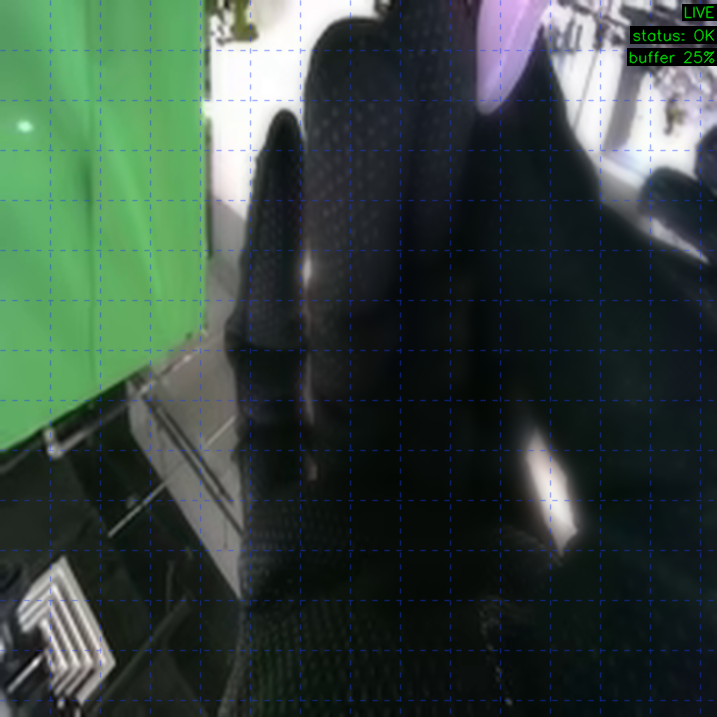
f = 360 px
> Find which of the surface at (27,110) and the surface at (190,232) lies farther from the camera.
The surface at (190,232)
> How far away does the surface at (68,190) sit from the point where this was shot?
3.6 ft
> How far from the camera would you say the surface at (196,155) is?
4.4 ft
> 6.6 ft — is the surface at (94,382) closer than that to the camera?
Yes
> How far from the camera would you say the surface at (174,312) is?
4.9 ft
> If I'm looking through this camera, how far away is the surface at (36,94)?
3.2 ft
